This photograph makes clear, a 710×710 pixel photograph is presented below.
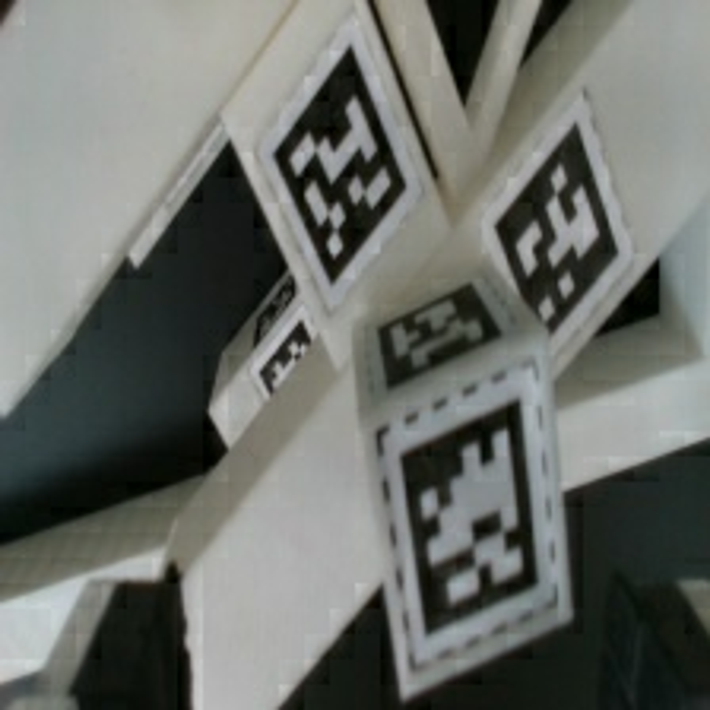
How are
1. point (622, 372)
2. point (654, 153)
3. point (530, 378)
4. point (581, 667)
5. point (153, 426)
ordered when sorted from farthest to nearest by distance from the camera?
1. point (581, 667)
2. point (153, 426)
3. point (622, 372)
4. point (654, 153)
5. point (530, 378)

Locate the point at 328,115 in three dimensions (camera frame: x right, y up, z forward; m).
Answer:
(-0.007, 0.028, 0.107)

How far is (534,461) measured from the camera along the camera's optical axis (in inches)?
3.39

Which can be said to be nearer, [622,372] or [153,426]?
[622,372]

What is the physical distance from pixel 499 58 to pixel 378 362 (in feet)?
0.172

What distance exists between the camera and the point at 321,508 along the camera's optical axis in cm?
12.3

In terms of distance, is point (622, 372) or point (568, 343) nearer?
point (568, 343)

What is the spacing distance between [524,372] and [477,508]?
1.6 centimetres

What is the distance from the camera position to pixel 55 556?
0.206 metres

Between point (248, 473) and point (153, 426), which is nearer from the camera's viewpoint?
point (248, 473)

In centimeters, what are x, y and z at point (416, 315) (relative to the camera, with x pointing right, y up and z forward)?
(1.2, 0.4, 10.6)

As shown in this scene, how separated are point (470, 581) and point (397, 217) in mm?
47

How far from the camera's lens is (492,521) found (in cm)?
8.8

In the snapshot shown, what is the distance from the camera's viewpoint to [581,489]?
0.235 meters

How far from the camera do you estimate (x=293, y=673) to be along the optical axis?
0.431 ft

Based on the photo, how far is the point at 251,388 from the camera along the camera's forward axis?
0.636 feet

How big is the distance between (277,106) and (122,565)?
0.454 feet

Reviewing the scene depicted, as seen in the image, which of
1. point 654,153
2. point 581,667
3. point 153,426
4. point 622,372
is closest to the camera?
point 654,153

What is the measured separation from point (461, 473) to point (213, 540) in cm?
6.6

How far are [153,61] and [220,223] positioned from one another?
0.105 meters

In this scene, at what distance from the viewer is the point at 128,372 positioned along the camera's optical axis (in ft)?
0.706

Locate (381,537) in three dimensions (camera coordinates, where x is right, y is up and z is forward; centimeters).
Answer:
(0.4, -1.9, 8.7)

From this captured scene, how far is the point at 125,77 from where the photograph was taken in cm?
10.2
